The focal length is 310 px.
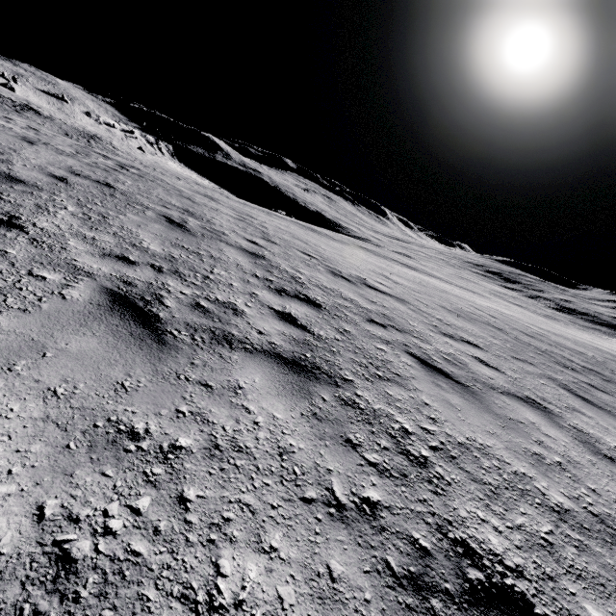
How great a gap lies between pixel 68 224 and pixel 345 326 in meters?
4.26

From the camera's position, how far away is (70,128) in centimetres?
4809

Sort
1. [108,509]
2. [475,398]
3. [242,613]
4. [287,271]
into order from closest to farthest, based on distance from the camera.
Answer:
[242,613] < [108,509] < [475,398] < [287,271]

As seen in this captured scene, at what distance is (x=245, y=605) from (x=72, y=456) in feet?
3.73

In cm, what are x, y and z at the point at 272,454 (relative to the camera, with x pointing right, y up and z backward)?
(-24, -101, -213)

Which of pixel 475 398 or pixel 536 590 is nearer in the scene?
pixel 536 590

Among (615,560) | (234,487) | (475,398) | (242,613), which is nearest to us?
(242,613)

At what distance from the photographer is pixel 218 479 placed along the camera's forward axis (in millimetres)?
1814

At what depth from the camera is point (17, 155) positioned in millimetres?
6520

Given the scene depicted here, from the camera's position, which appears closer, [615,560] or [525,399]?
[615,560]

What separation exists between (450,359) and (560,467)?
7.05ft

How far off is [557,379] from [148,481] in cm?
834

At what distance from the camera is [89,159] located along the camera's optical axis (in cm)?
970

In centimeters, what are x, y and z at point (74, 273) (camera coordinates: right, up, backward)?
(-246, 36, -325)

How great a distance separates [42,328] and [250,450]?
6.11ft

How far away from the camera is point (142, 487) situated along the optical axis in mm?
1621

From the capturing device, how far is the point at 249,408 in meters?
2.44

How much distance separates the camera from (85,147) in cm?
1225

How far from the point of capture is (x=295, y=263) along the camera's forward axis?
756 centimetres

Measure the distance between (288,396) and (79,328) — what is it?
5.98ft

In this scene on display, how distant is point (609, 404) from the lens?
6605 mm

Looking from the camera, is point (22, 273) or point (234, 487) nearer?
point (234, 487)

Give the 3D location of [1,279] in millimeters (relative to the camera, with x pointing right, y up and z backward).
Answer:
(-2696, 250, -2709)
